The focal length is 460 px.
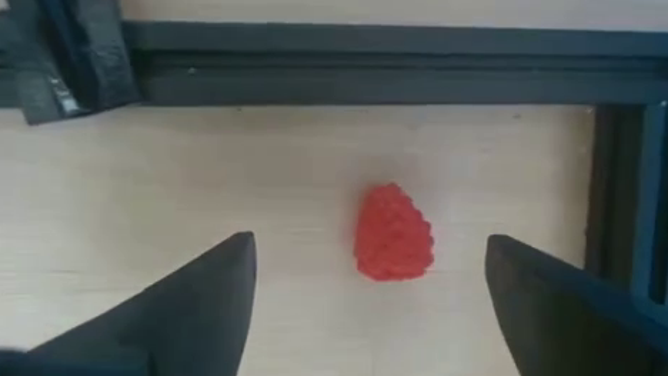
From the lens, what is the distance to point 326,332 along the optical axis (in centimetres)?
15.0

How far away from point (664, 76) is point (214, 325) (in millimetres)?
139

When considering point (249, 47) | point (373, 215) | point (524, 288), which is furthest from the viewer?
point (373, 215)

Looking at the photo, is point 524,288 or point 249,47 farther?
point 249,47

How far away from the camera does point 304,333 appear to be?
0.149 meters

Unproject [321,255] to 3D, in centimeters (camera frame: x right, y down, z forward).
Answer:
(-0.4, 2.1, 14.6)

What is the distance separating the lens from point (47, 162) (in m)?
0.130

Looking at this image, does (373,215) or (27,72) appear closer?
(27,72)

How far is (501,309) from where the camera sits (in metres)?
0.100

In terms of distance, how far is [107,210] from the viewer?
134mm

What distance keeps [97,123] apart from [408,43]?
8.9 cm

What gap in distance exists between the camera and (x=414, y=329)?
15.4 cm

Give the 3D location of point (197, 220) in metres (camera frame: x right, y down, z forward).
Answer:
(-0.041, 0.010, 0.138)

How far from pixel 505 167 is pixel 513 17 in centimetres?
4.7

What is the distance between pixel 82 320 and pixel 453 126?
12.7 centimetres

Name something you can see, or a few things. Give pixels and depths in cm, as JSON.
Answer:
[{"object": "red berry", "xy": [391, 230], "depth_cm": 13.4}]

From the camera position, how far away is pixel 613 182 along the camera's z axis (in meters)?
0.147

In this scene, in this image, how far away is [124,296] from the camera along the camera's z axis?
139 mm
